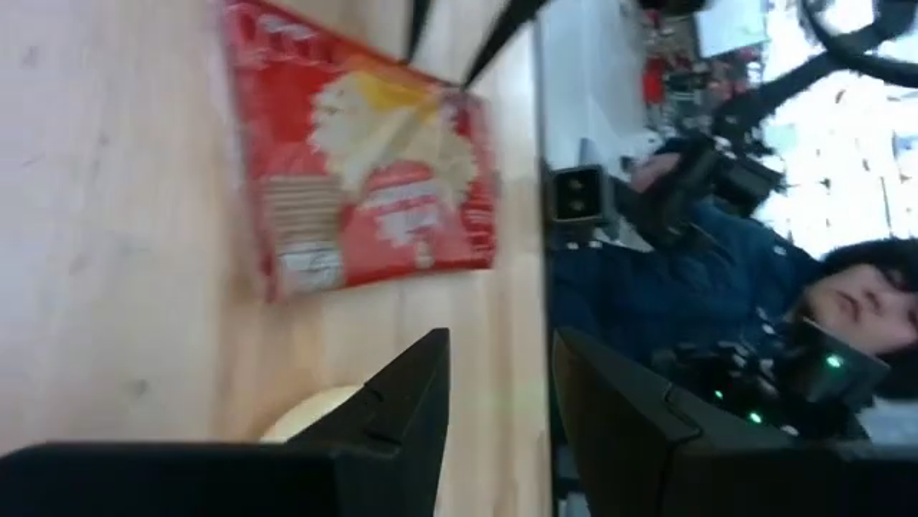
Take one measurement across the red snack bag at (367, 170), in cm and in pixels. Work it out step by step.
Actual size ≈ 9.5 cm
Edges: (348, 39), (384, 279)
Size in pixels = √((384 − 348)² + (279 − 39)²) = 243 px
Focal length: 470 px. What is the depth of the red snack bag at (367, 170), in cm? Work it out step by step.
Distance = focal length × actual size / size in pixels = 470 × 9.5 / 243 = 18.4 cm
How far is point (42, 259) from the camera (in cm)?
10.7
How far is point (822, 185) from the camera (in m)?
3.073
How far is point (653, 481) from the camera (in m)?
0.063
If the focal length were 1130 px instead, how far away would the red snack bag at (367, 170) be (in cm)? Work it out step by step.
Distance = focal length × actual size / size in pixels = 1130 × 9.5 / 243 = 44.2 cm
